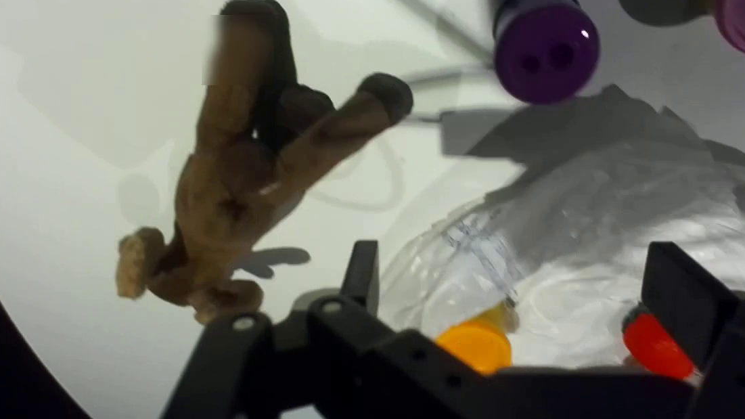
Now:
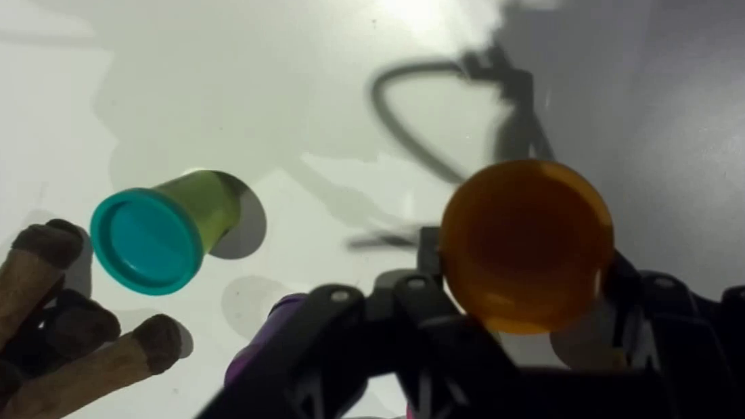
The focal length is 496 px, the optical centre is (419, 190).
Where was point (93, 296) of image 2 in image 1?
[302, 78]
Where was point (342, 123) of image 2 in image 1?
out of view
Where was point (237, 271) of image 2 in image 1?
out of view
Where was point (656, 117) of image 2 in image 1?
out of view
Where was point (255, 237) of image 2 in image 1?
out of view
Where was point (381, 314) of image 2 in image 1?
on the gripper
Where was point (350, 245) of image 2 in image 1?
out of view
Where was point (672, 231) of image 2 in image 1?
out of view
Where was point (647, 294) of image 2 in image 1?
on the gripper
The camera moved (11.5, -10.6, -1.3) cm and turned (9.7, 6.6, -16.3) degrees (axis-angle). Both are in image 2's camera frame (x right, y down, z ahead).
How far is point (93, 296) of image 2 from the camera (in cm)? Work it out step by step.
Match in image 1: (302, 78)
Lens distortion: small
With the camera's turn undone = (302, 78) rotated by (-9.7, -6.6, 16.3) degrees = (270, 125)
Parallax in x = 270 − 93 = 177 px
Pixels from centre = 270 − 419 = -149 px
Depth = (focal length × move right − pixels from centre × move ahead) / parallax = (496 × 11.5 − (-149) × (-1.3)) / 177 = (5704 − 193.7) / 177 = 5510.3 / 177 = 31.1 cm
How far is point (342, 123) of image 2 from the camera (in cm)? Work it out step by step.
Match in image 1: out of view, so can't triangulate
Estimated depth ≈ 24.7 cm
